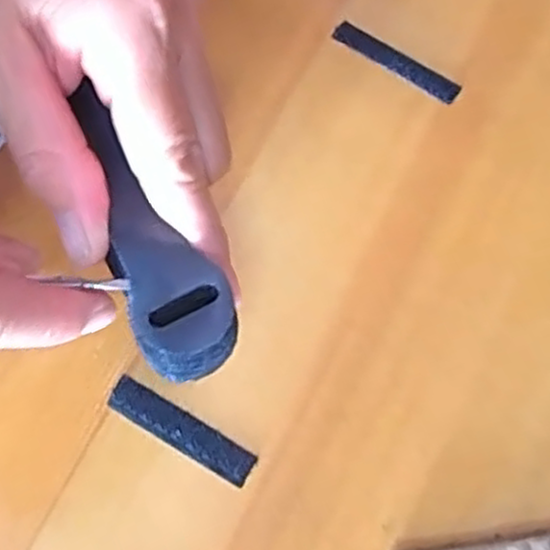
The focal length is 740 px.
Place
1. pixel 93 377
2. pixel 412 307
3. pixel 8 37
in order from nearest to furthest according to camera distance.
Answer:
pixel 8 37 < pixel 93 377 < pixel 412 307

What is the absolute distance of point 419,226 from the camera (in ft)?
0.847

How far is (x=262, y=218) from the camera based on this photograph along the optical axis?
0.243 m

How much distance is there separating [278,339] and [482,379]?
6.4 centimetres

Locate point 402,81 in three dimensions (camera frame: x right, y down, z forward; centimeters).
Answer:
(4.3, -6.9, 26.6)

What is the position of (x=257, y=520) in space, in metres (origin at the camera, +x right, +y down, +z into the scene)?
(-0.007, 0.071, 0.228)

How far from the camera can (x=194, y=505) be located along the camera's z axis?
0.225m

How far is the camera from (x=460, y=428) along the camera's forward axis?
244 mm

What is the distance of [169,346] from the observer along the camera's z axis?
0.194m

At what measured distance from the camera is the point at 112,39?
0.597 ft

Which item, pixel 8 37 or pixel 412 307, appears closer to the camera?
pixel 8 37

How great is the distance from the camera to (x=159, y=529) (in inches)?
8.72

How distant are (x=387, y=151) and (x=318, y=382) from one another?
8.2 cm

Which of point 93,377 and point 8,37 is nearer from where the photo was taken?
point 8,37

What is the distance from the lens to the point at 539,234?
0.861 feet

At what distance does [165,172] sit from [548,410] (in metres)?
0.139

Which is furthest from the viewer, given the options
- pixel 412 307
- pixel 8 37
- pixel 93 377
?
pixel 412 307

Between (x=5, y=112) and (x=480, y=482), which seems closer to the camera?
(x=5, y=112)

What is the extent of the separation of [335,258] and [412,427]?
56 mm

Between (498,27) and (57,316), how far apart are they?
7.55 inches

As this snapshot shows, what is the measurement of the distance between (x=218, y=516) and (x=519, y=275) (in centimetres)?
12.3

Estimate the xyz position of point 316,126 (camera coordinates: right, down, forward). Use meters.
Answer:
(0.013, -0.051, 0.256)

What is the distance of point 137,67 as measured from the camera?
18.4 cm
